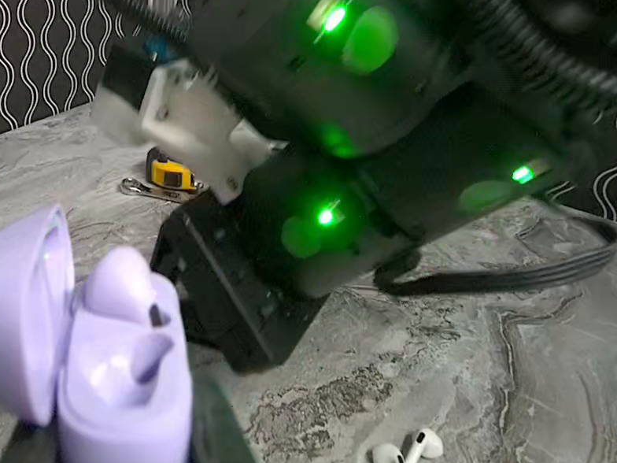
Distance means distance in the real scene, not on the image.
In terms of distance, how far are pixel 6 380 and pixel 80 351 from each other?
1.2cm

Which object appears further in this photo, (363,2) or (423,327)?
(423,327)

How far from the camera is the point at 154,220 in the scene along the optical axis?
0.544 meters

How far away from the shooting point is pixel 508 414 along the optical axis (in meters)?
0.447

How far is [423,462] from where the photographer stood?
0.396 m

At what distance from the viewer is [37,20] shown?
67.7cm

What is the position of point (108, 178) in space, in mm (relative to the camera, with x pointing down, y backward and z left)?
(-53, -599, 232)

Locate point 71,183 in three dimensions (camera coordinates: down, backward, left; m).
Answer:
(-0.046, -0.573, 0.270)

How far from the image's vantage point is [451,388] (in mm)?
452

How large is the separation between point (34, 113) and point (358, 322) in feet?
1.823

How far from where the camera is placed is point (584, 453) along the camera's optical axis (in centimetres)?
43.4

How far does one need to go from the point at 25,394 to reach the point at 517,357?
46.7 centimetres

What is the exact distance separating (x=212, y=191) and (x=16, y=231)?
6.31 inches

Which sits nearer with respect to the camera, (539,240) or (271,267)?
(271,267)

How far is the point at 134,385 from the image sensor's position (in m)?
0.081

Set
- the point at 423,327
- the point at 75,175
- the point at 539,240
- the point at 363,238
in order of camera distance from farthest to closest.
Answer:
1. the point at 539,240
2. the point at 75,175
3. the point at 423,327
4. the point at 363,238

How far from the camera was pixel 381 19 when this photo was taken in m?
0.143

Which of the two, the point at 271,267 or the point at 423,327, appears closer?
the point at 271,267

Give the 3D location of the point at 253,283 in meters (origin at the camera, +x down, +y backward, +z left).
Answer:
(0.019, -0.224, 0.023)

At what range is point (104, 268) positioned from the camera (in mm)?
88

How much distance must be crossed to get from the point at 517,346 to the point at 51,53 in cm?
66.0

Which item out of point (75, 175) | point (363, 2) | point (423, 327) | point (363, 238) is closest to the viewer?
point (363, 2)
